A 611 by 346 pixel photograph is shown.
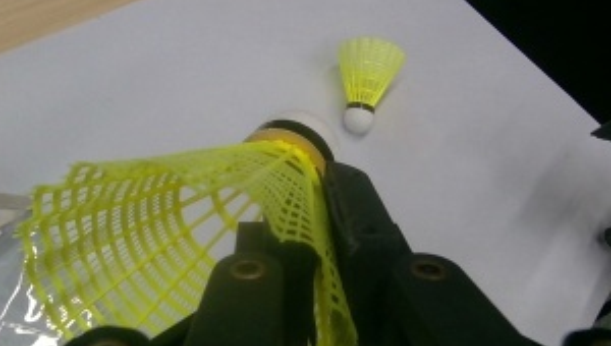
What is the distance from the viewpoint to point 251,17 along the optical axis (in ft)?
1.440

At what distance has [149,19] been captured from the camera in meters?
0.395

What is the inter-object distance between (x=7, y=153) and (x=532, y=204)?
47.0 cm

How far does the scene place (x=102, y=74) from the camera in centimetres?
35.5

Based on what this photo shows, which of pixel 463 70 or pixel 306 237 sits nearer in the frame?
pixel 306 237

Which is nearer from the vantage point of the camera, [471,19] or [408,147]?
[408,147]

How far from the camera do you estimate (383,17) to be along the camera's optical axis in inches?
19.87

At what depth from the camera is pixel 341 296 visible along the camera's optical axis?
0.078 meters

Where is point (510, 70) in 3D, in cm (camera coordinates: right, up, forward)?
(23.8, 12.1, 53.6)

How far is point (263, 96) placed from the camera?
40.2cm

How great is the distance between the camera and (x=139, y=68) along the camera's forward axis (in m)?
0.370

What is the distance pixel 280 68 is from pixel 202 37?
0.257 ft

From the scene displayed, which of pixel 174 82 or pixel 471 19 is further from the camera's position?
pixel 471 19

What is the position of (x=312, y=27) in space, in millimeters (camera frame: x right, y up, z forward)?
(7, 152, 462)

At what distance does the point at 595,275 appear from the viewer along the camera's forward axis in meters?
0.446

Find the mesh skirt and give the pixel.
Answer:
(174, 235)

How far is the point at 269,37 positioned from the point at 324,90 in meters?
0.077

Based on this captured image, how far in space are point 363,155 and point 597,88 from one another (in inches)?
18.48
